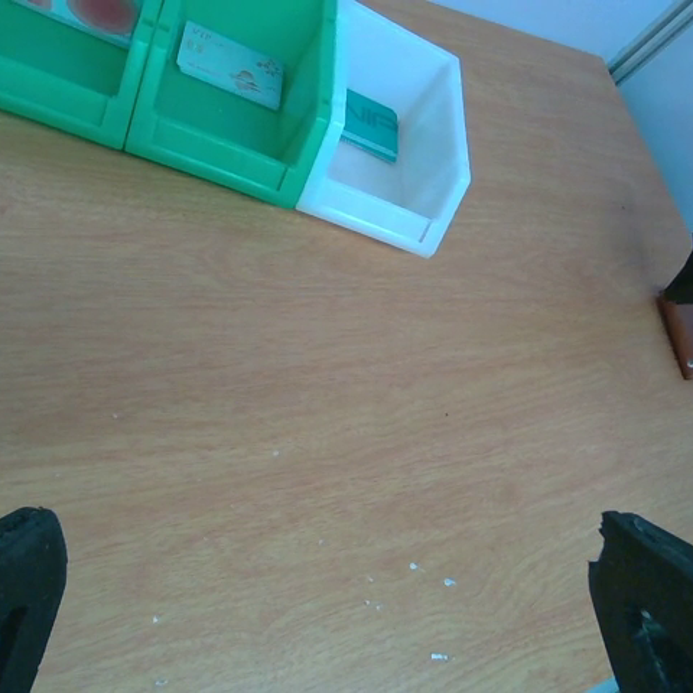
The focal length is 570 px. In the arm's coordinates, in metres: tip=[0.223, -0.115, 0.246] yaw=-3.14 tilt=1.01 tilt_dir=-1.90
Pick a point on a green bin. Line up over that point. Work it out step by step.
Green bin: at (10, 87)
Going straight down, the gripper lands at: (109, 598)
Gap right in the picture ≈ -0.115 m
Gap up in the picture ≈ 0.284 m
Picture right, in the arm's axes = (cos(yaw), sin(yaw)) = (cos(-3.14), sin(-3.14)) = (-1.000, -0.002)
Picture up, in the arm's axes = (-sin(yaw), cos(yaw)) = (0.002, -1.000)
Move = gap right × picture right + gap up × picture up = -0.115 × (-1.000, -0.002) + 0.284 × (0.002, -1.000) = (0.116, -0.284) m
Goal = tip + move = (0.223, -0.115) + (0.116, -0.284) = (0.339, -0.399) m
Distance to move = √(0.116² + (-0.284)²) = 0.307 m
Lined up to begin with (within 0.02 m)? 0.307 ≥ 0.02, so no
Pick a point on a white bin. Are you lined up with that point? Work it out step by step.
White bin: at (436, 137)
Going straight down, the gripper lands at: (109, 598)
Gap right in the picture ≈ 0.191 m
Gap up in the picture ≈ 0.360 m
Picture right, in the arm's axes = (cos(yaw), sin(yaw)) = (cos(-3.14), sin(-3.14)) = (-1.000, -0.002)
Picture up, in the arm's axes = (-sin(yaw), cos(yaw)) = (0.002, -1.000)
Move = gap right × picture right + gap up × picture up = 0.191 × (-1.000, -0.002) + 0.360 × (0.002, -1.000) = (-0.190, -0.360) m
Goal = tip + move = (0.223, -0.115) + (-0.190, -0.360) = (0.033, -0.475) m
Distance to move = √((-0.190)² + (-0.360)²) = 0.407 m
Lined up (within 0.02 m)? 0.407 ≥ 0.02, so no
